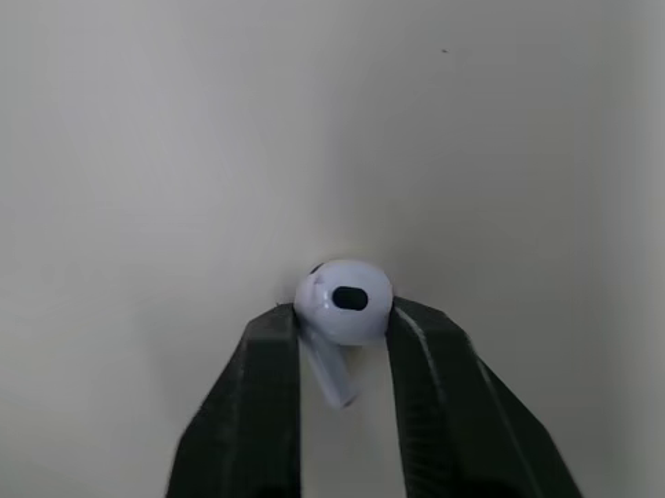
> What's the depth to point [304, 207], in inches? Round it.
Somewhere near 4 inches.
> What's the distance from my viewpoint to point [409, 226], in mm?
Maybe 100 millimeters.
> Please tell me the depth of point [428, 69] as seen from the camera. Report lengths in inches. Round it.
Depth: 4 inches.
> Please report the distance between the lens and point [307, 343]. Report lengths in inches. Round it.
I'd say 4 inches.
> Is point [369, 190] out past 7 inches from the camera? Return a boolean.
false
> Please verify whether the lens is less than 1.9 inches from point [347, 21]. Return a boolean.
false
